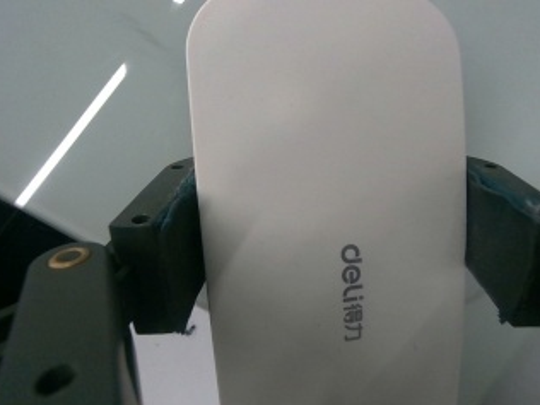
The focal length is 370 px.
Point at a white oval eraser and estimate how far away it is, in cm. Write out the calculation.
Location: (327, 115)
Opposite edges: (200, 205), (465, 205)
Size in the image = 465 − 200 = 265 px
True size ≈ 6.7 cm
Distance from the camera = focal length × true size ÷ size in the image = 370 × 6.7 ÷ 265 = 9.4 cm
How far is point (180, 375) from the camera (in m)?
0.254
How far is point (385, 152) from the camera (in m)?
0.092
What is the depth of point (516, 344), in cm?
13.3
